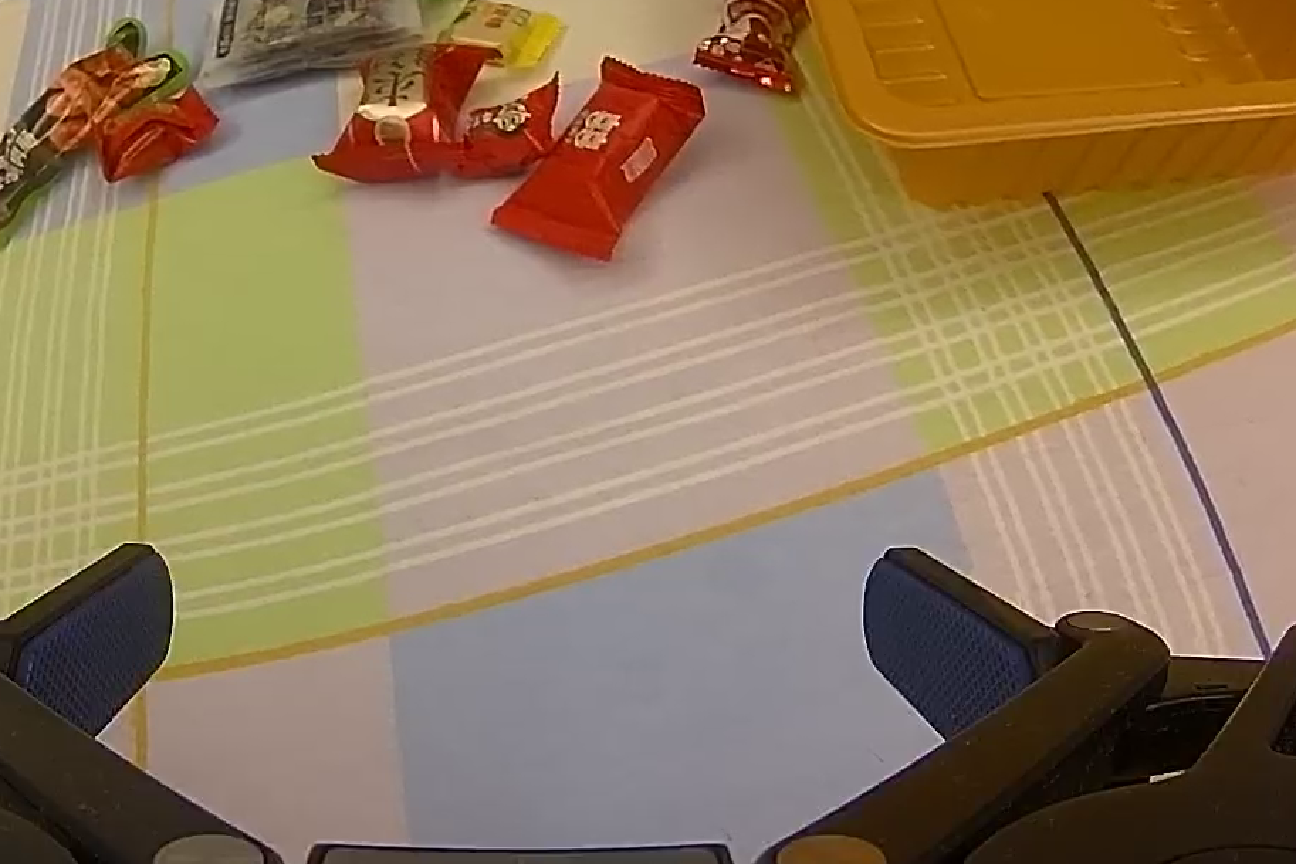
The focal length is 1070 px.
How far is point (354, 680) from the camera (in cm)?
25.7
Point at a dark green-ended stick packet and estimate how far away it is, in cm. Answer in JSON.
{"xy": [33, 152], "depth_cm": 36.7}
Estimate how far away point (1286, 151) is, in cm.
27.4
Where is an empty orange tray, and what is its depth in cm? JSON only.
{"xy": [1161, 117], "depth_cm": 23.8}
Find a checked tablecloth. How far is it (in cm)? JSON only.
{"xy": [523, 429], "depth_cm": 29.2}
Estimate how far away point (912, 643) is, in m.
0.117
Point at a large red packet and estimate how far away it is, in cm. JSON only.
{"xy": [601, 159], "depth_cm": 30.9}
